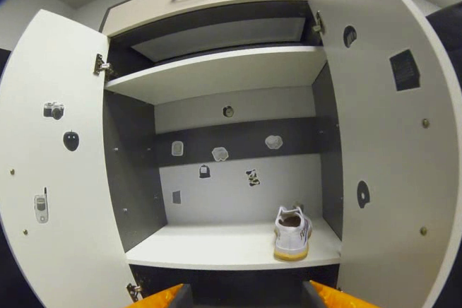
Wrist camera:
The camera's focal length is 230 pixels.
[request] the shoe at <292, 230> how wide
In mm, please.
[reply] 76 mm
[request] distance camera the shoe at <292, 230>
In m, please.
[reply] 0.428 m
